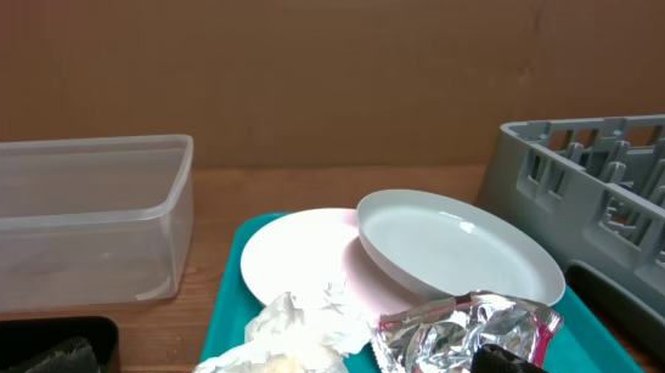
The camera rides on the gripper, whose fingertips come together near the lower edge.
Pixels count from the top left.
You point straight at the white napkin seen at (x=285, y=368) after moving 0.000 m right and 0.114 m down.
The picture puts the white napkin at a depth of 0.239 m.
